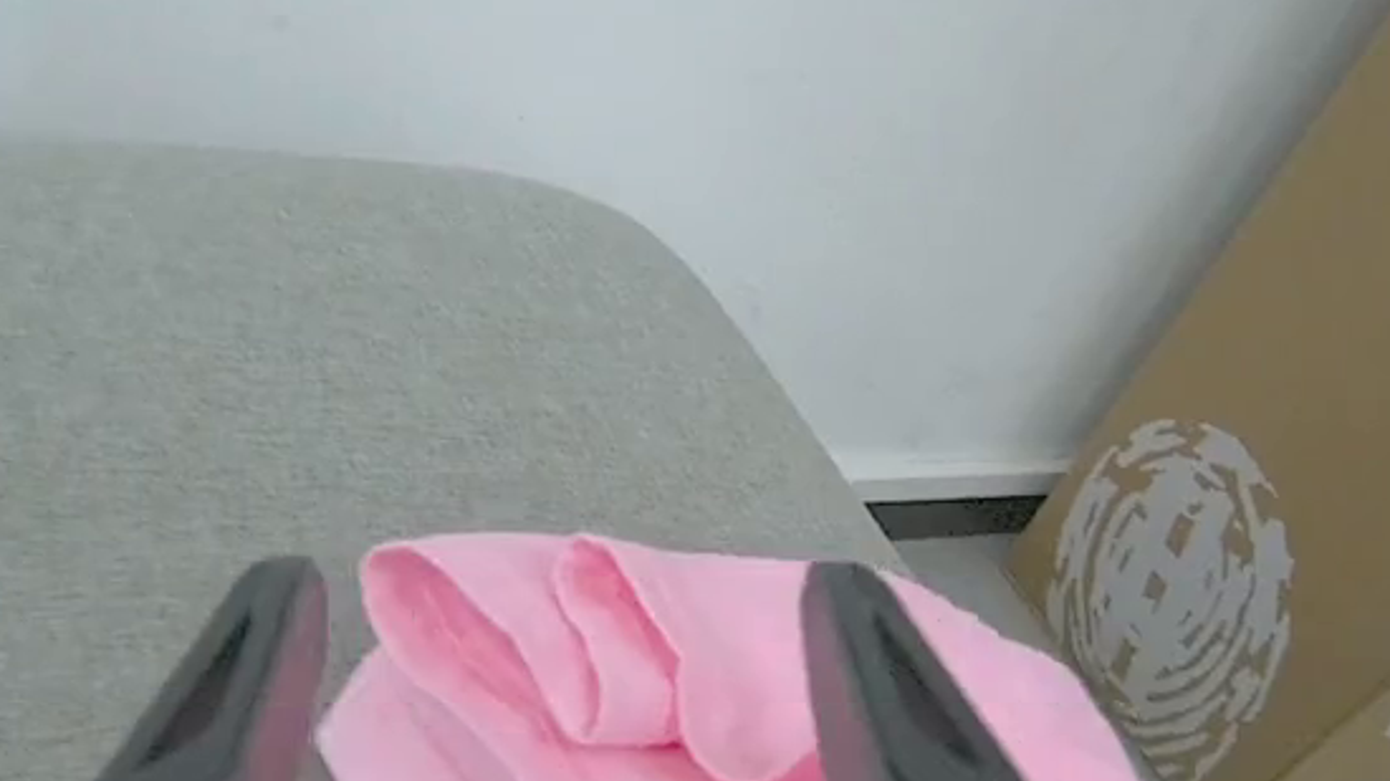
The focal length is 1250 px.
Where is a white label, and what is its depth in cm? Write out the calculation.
Pixel: (1173, 549)
Endpoints: (1095, 468), (1265, 697)
Size in the image = sqrt((1265 - 1095)**2 + (697 - 468)**2) = 285 px
True size ~ 18.0 cm
Distance from the camera = focal length * true size / size in the image = 1250 * 18.0 / 285 = 78.9 cm
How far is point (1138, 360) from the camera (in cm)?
89.6
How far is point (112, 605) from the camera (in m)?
0.252
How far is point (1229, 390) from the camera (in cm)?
75.9
